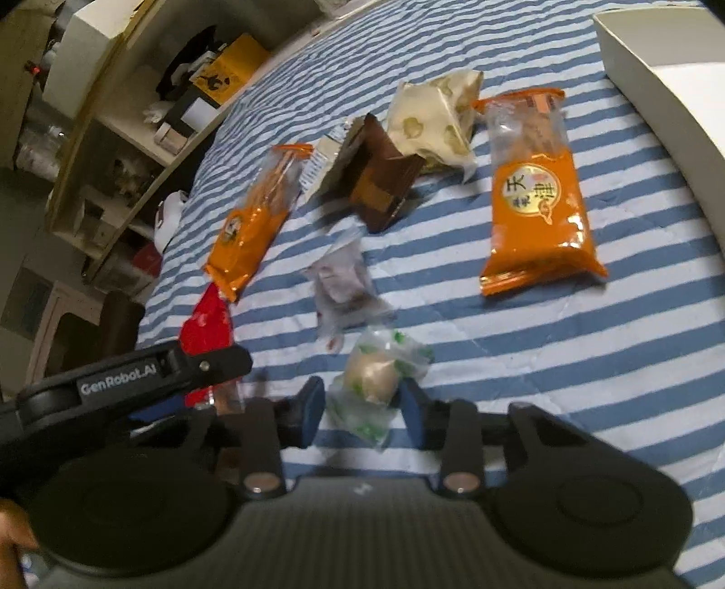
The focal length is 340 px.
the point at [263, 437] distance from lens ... 73 mm.
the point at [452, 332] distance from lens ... 158 mm.
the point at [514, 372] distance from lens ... 137 mm.
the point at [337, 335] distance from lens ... 190 mm.
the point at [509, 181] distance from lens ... 144 mm.
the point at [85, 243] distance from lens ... 952 mm.
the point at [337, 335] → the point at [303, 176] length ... 111 mm.
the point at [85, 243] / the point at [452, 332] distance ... 1383 mm.
